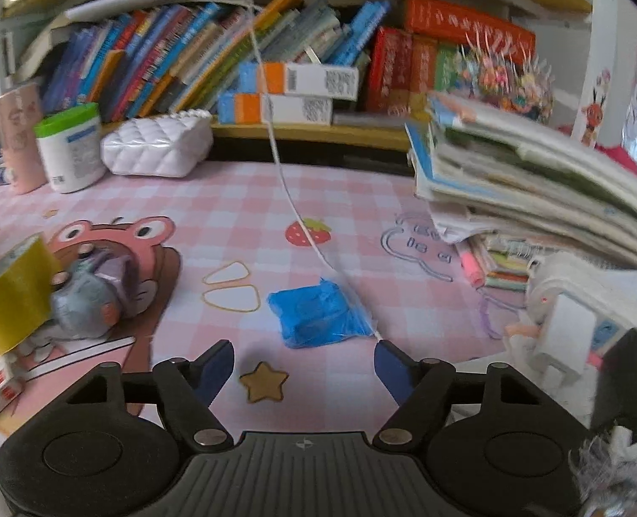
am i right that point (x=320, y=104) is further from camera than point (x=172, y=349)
Yep.

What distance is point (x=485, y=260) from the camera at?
22.9 cm.

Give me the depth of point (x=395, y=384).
10.5 cm.

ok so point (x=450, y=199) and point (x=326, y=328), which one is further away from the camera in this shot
Point (x=450, y=199).

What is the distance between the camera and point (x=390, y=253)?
25.3 cm.

